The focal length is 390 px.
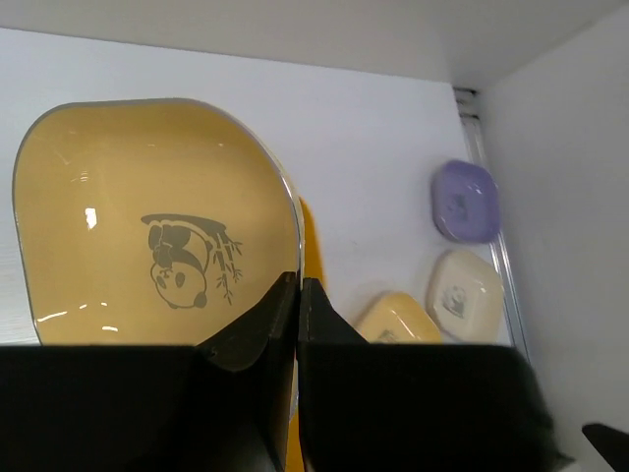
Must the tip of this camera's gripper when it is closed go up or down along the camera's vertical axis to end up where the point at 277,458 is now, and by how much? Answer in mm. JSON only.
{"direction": "down", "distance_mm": 32}

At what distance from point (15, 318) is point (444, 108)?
717mm

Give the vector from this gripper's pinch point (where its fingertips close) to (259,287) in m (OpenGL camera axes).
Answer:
(-0.019, -0.005, -0.026)

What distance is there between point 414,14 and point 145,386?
23.84 inches

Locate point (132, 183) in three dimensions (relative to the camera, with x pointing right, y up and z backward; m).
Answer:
(-0.088, 0.027, -0.186)

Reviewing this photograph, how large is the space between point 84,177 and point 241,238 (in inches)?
3.31

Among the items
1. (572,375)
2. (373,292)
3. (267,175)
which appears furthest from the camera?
(572,375)

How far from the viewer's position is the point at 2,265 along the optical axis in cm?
38.0

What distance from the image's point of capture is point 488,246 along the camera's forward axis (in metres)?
0.718

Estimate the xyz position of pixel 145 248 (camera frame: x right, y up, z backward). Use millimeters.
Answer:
(-82, -4, -188)

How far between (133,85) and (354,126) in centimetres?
32.1

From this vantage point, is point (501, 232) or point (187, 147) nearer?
point (187, 147)

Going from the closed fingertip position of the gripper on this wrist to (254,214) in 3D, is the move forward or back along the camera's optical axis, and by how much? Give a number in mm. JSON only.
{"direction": "forward", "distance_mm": 26}

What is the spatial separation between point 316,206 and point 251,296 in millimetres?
389

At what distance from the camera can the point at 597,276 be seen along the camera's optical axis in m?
0.645

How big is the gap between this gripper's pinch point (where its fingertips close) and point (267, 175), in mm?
52

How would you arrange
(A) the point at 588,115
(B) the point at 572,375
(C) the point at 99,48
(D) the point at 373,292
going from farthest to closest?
1. (B) the point at 572,375
2. (A) the point at 588,115
3. (D) the point at 373,292
4. (C) the point at 99,48

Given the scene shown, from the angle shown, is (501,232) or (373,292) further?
(501,232)

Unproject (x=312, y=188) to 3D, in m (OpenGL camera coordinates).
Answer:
(-0.004, 0.074, -0.559)

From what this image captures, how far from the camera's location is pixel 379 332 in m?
0.567

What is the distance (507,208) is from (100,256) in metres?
0.770

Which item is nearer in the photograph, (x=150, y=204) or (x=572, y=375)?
(x=150, y=204)

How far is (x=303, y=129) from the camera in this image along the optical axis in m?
0.571

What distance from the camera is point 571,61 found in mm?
644

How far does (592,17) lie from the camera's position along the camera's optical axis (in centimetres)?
60.4

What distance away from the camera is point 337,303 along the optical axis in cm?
54.5

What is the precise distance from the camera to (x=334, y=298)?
1.784 ft
